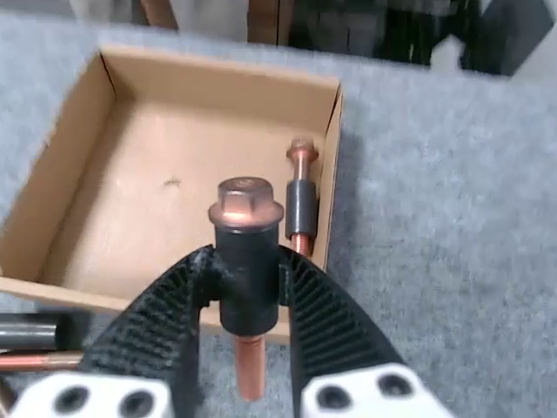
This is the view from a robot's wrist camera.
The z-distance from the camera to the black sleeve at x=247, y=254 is 4.5 inches.
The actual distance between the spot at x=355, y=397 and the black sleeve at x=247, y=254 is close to 2.0 inches.
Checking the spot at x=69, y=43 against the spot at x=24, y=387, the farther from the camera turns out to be the spot at x=69, y=43.
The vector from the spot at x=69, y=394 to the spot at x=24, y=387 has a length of 6.3 inches.
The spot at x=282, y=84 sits 9.6 inches from the camera.
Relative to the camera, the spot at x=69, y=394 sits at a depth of 3.0 inches.
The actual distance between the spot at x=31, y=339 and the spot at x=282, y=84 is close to 7.7 inches.
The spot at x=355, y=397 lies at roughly 3.0 inches from the camera.
